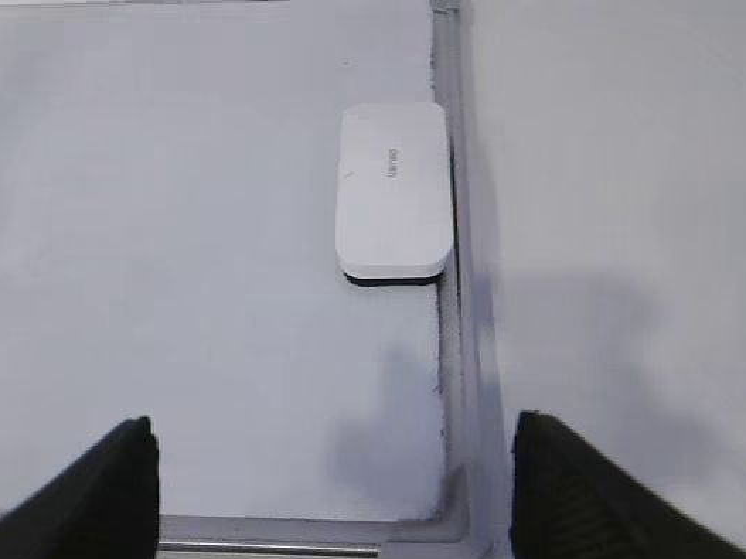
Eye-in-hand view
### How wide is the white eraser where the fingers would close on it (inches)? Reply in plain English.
The white eraser: about 2.4 inches.

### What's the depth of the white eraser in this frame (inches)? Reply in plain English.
14.4 inches.

